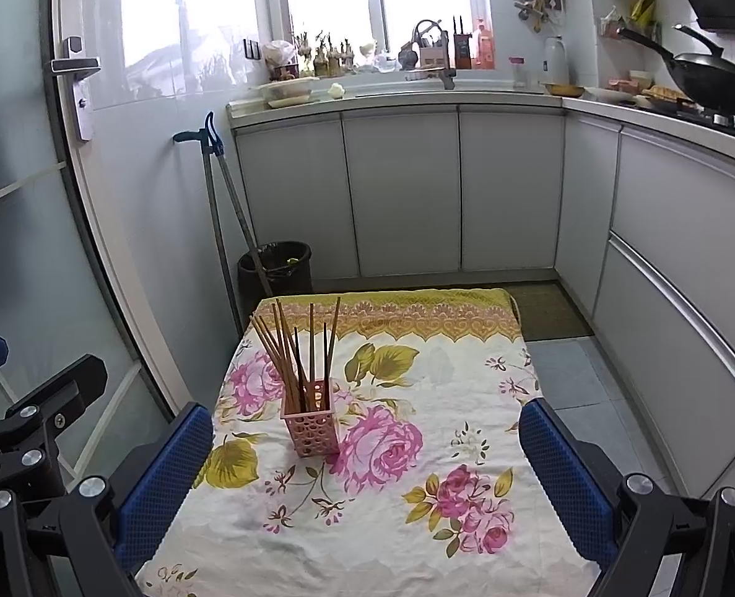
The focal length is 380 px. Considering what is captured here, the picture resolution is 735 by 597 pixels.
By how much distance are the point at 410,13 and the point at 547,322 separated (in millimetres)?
1576

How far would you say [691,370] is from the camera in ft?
1.93

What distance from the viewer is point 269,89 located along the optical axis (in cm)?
131.2

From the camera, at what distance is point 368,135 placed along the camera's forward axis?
122.2cm

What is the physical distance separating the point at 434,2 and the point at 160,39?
1.38 meters

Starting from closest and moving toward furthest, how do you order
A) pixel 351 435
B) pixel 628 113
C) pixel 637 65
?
pixel 351 435 → pixel 628 113 → pixel 637 65

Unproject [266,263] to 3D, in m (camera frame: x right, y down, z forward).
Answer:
(-0.370, -0.129, 1.367)

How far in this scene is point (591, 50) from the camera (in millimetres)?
1164

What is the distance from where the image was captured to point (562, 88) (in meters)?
1.28

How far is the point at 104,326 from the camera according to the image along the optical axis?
0.51 metres

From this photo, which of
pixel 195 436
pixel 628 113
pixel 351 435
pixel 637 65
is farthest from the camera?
pixel 637 65

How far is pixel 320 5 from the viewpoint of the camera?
4.939 feet

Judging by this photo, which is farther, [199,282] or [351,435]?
[199,282]

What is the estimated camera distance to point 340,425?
1.990 ft

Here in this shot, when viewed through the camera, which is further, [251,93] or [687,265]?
[251,93]

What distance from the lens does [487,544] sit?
393mm

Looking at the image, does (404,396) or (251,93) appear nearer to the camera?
(404,396)

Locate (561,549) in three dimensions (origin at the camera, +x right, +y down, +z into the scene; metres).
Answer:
(0.245, 0.316, 0.358)

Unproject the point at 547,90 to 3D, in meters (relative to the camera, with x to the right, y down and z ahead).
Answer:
(0.770, -0.888, 1.325)

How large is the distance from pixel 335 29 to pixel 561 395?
187.2 cm

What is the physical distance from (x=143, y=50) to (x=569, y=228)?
144.8 centimetres

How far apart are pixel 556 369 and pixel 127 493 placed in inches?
47.19

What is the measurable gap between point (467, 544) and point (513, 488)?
10.8 cm
